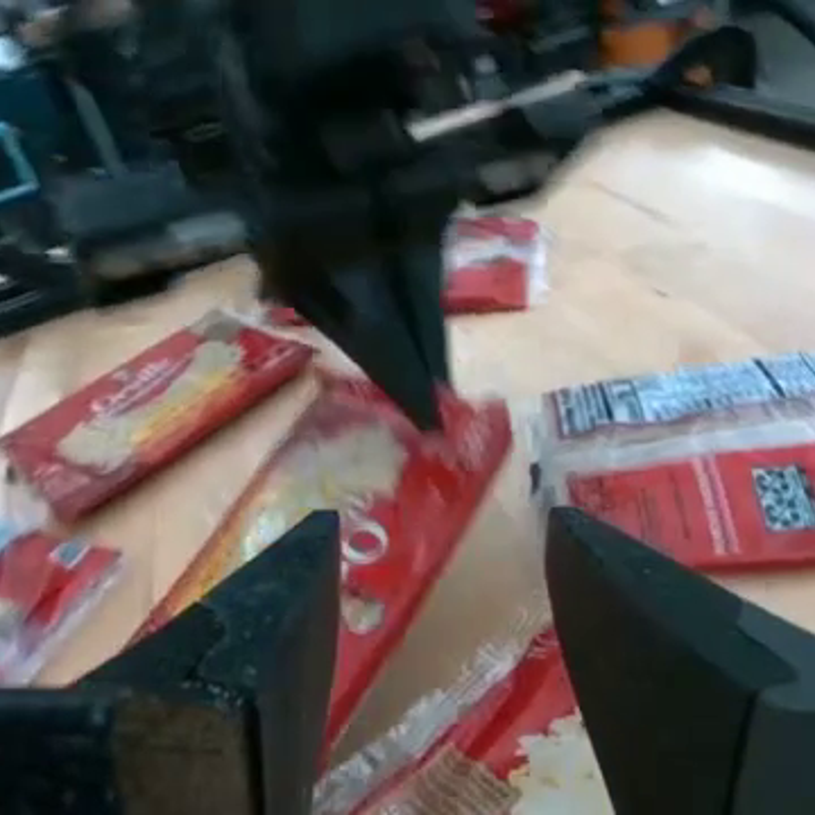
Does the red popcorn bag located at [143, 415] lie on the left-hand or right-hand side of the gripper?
I'd say left.
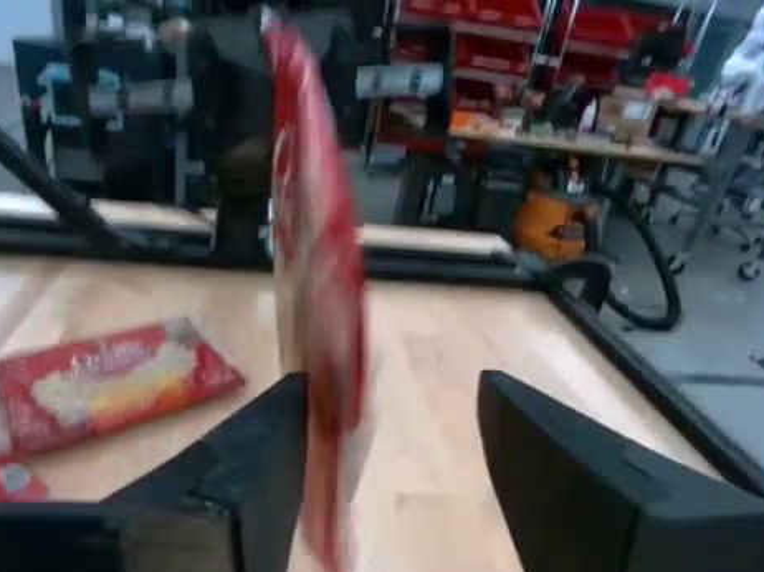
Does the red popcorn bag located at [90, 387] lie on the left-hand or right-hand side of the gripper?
I'd say left.
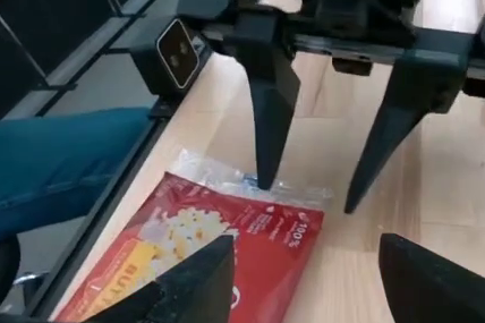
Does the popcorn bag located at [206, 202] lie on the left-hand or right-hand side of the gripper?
I'd say left.
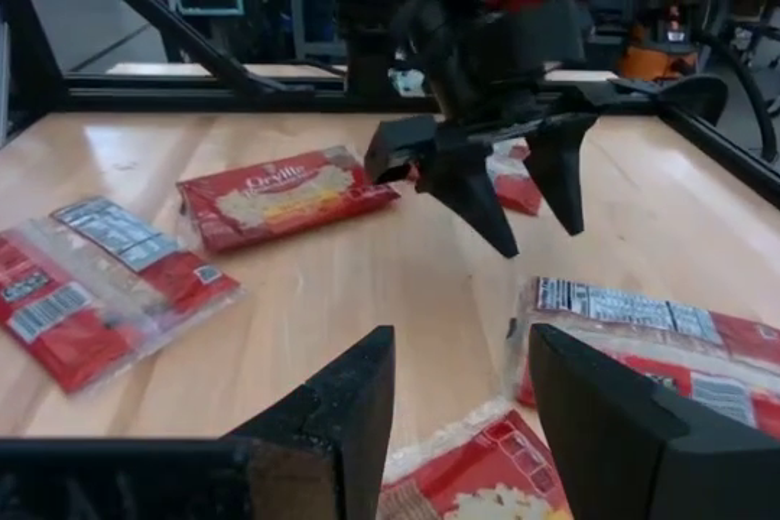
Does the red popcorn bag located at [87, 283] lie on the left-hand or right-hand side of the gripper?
I'd say left.
